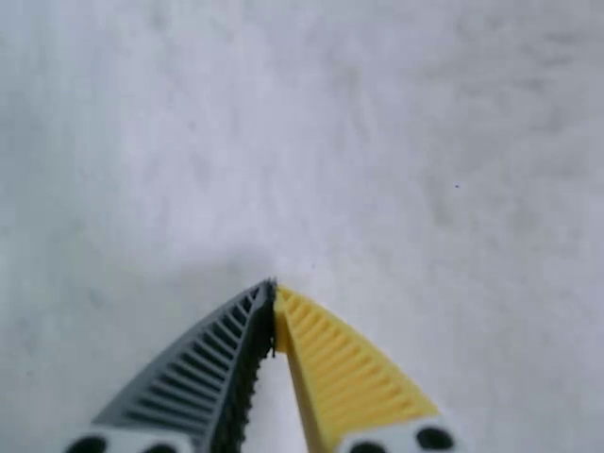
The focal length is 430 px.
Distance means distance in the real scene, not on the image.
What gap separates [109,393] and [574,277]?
14.6 cm

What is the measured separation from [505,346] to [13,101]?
17.4 centimetres

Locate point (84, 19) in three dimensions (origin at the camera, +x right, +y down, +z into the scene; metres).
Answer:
(-0.070, -0.067, 0.142)

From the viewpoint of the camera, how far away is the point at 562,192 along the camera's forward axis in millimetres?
133

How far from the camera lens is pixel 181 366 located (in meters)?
0.09

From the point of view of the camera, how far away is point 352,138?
5.37 inches

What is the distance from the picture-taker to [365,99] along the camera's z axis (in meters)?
0.14

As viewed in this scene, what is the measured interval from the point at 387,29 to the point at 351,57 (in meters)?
0.01

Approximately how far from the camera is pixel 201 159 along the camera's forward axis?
0.14 meters

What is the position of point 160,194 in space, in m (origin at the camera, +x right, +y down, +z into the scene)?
(-0.043, -0.009, 0.137)

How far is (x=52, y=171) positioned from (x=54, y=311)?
0.04 m

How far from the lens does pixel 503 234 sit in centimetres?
13.3

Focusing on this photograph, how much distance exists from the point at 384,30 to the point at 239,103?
0.05m

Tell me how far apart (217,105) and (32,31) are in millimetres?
67

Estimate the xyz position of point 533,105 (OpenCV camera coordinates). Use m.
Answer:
(0.076, -0.037, 0.136)

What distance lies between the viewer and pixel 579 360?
12.9 centimetres

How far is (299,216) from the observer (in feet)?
0.44

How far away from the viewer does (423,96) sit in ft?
0.45
